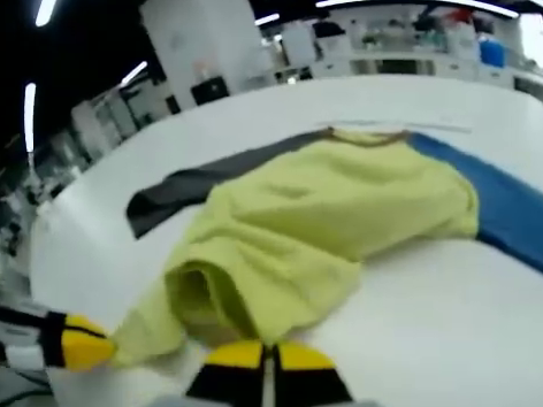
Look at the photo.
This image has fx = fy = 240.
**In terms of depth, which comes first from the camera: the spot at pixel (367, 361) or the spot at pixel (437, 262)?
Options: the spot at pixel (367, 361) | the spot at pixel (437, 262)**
the spot at pixel (367, 361)

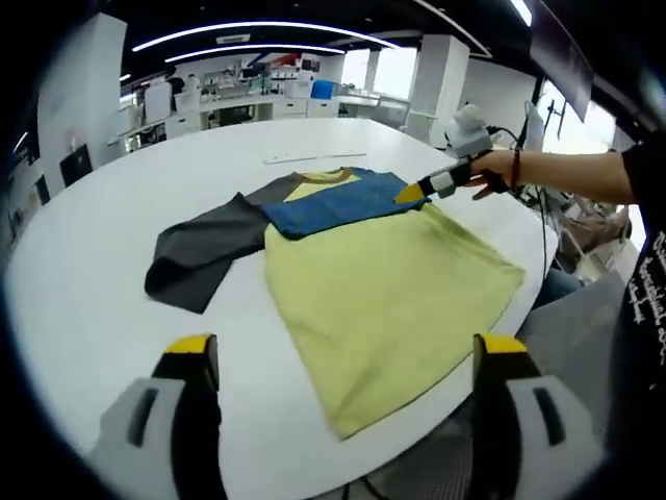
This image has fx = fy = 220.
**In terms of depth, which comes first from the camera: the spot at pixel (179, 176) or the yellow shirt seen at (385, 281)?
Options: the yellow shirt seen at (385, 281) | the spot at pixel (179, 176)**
the yellow shirt seen at (385, 281)

